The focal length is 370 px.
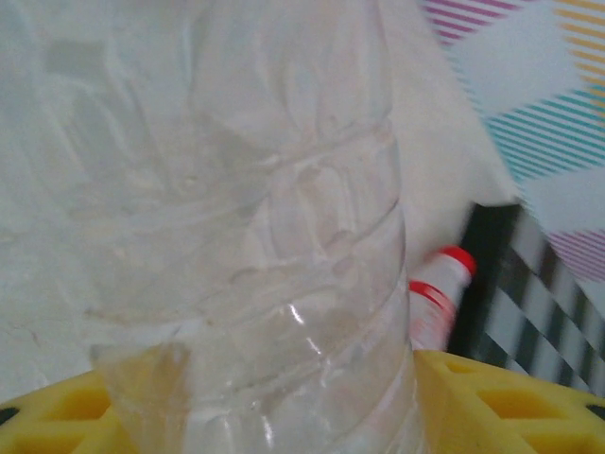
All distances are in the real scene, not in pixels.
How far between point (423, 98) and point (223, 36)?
0.180 metres

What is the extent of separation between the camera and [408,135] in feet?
0.996

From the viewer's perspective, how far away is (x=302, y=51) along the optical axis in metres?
0.248

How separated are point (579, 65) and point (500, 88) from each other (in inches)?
2.47

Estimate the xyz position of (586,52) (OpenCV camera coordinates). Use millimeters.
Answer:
(237, -144, 301)

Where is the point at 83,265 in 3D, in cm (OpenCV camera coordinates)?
(-10.0, 1.7, 17.2)

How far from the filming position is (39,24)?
6.58 inches

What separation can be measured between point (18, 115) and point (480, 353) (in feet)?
1.033

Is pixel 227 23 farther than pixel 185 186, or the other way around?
pixel 227 23

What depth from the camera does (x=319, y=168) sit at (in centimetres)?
24.6

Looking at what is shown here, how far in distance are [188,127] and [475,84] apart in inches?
11.95

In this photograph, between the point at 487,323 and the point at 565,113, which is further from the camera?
the point at 565,113

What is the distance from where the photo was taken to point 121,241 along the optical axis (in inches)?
7.17

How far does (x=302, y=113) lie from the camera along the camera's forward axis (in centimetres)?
24.3

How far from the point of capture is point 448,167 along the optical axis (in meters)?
0.331

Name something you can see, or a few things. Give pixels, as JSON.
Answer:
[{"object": "clear bottle", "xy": [284, 274]}]

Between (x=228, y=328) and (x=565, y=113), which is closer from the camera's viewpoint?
(x=228, y=328)

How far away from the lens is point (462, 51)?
35.4 centimetres
